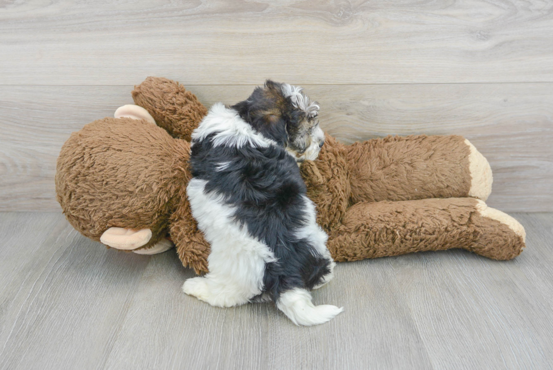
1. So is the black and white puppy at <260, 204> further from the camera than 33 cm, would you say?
yep
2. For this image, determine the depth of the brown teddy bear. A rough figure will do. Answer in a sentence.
I'd estimate 67 cm.
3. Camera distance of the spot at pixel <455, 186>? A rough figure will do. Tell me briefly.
Depth: 69 cm.
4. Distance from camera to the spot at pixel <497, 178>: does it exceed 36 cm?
yep
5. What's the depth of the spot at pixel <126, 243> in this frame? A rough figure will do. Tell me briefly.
61 cm or so.
